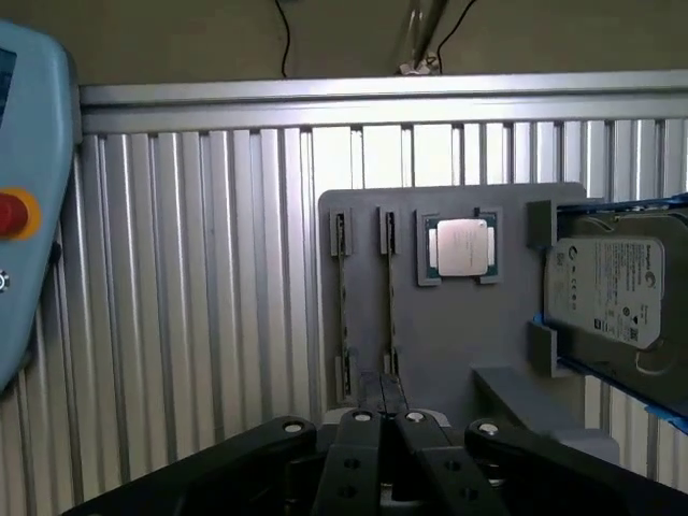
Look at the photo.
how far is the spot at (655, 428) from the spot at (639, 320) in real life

approx 190 millimeters

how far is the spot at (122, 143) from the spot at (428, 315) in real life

approx 276 millimeters

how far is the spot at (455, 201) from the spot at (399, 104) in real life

approx 87 millimeters

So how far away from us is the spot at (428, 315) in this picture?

It's about 331 millimeters away.

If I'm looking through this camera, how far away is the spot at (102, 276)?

That's 336 millimeters.

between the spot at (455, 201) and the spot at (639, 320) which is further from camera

The spot at (455, 201) is farther.

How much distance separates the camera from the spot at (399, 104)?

About 329 millimeters from the camera.

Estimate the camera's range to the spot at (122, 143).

It's roughly 330 millimeters from the lens.

